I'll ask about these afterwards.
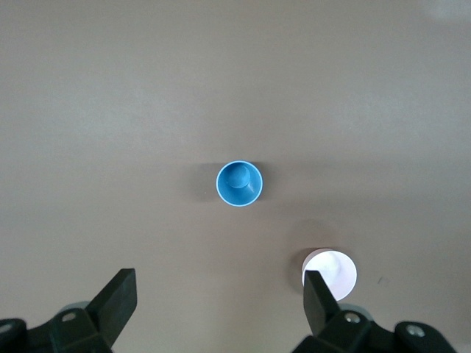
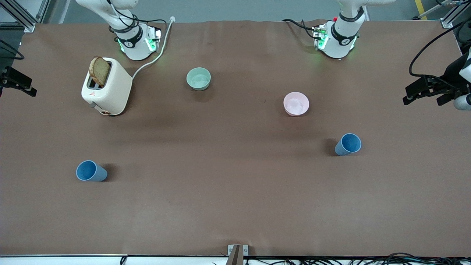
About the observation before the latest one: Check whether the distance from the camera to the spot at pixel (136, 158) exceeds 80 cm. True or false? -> False
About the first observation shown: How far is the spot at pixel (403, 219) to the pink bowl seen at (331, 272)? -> The distance of the spot at pixel (403, 219) from the pink bowl seen at (331, 272) is about 20.5 cm.
